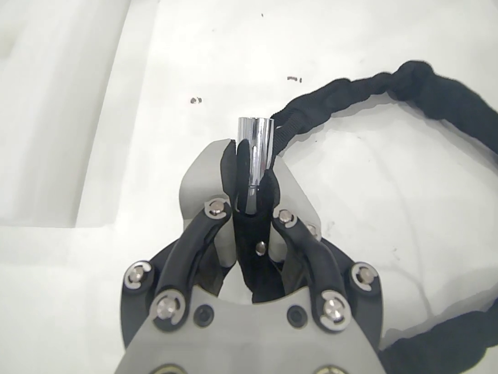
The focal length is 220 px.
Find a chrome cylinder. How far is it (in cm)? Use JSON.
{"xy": [255, 132], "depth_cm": 11.0}
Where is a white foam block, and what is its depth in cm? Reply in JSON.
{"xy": [50, 5], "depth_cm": 18.8}
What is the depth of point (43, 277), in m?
0.139
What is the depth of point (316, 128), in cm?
15.9
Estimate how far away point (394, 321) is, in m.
0.117
